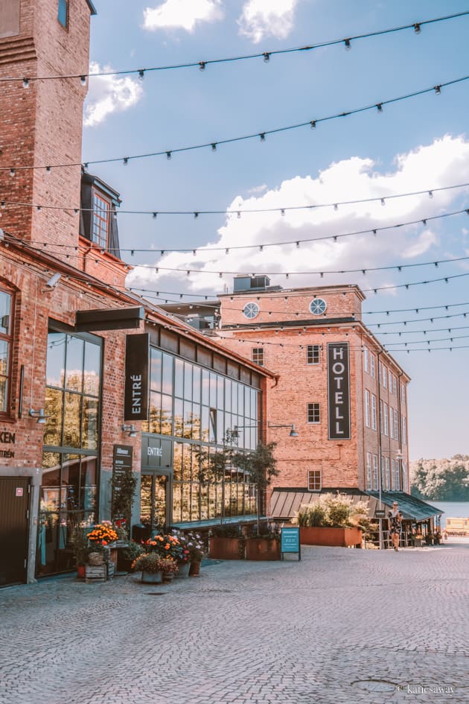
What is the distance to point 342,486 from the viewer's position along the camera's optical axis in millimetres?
37938

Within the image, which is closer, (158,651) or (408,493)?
(158,651)

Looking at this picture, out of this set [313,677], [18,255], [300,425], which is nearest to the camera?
[313,677]

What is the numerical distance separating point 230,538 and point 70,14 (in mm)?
15728

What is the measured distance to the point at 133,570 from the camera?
16.4m

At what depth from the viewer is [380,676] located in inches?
291

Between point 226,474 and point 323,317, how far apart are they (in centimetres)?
1551

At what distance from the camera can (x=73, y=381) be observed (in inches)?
666

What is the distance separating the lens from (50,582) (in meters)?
15.0

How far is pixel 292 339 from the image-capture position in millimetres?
40156

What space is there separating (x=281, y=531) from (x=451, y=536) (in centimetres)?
4446

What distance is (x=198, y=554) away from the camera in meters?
16.3

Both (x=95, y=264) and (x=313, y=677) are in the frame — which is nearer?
(x=313, y=677)

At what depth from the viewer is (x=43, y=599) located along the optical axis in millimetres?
12656

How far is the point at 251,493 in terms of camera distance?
98.3 feet

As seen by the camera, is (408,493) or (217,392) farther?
(408,493)

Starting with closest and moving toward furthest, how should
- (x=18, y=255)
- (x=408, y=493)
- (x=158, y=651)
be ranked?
(x=158, y=651) < (x=18, y=255) < (x=408, y=493)

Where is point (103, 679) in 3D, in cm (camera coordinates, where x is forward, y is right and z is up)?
(736, -135, -338)

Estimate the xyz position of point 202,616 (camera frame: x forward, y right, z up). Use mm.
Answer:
(11203, -509, -4157)

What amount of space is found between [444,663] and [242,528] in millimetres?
18779

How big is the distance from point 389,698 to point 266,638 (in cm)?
312

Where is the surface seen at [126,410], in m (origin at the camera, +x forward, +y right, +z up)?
(18.86, -2.85, -1.56)

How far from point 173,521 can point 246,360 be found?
9.19 m
